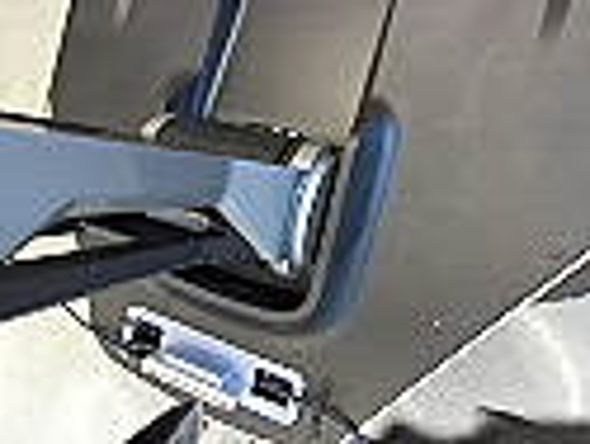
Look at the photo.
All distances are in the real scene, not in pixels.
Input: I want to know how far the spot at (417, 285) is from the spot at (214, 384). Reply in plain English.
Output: 21.6 cm
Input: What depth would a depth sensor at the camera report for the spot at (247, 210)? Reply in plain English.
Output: I'd estimate 29.2 cm.
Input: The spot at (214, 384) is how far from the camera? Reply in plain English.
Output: Depth: 41.4 cm.
